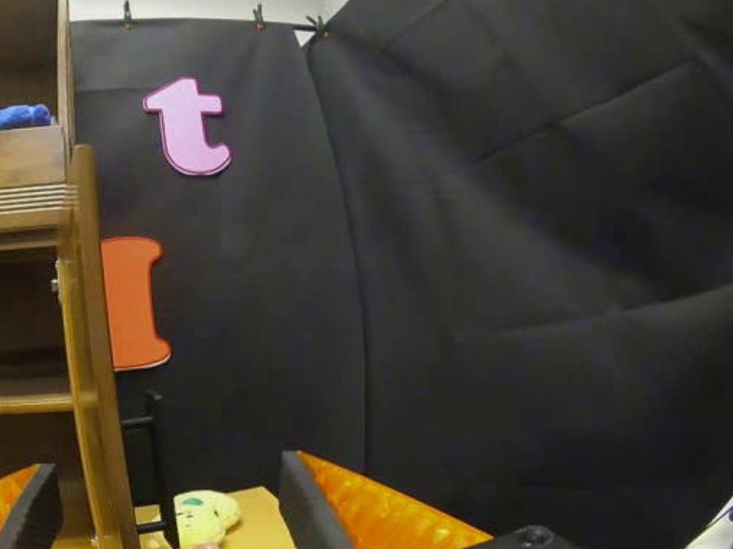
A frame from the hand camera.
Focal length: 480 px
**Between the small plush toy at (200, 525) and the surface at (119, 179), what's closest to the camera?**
small plush toy at (200, 525)

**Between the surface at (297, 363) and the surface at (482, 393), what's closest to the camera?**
surface at (482, 393)

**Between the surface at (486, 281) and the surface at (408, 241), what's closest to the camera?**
surface at (486, 281)

